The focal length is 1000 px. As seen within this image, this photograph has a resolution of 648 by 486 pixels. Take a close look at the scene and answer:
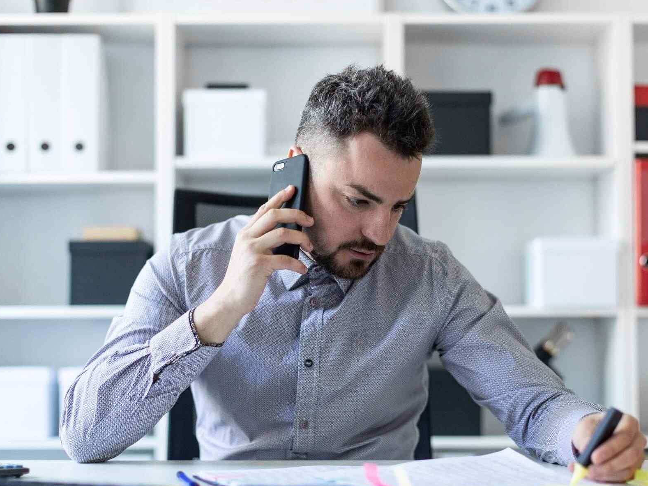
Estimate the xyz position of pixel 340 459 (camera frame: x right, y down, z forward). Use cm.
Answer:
(3, 33, 152)

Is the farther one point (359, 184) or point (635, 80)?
point (635, 80)

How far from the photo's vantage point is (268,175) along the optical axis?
2.78 metres

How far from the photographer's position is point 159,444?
2.62 m

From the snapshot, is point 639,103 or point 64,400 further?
point 639,103

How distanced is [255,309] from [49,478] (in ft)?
1.63

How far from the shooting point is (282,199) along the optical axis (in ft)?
4.74

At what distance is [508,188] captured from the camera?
2.98 metres

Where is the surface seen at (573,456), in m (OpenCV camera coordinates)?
(0.31, 0.26, 1.23)

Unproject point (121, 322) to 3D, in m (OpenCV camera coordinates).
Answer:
(-0.30, 0.12, 1.52)

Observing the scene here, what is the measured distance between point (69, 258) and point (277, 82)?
80cm

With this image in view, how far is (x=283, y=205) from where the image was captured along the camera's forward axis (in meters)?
1.45

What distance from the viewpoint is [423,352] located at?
1.60m

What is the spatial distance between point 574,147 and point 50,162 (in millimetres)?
1499

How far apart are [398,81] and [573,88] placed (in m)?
1.58

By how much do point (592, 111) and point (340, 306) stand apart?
168 cm

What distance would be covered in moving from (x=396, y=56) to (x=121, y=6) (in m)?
0.87

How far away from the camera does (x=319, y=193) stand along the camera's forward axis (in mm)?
1527

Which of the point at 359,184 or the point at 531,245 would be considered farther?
the point at 531,245

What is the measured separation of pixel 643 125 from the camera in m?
2.73

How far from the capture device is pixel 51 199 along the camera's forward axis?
300 centimetres
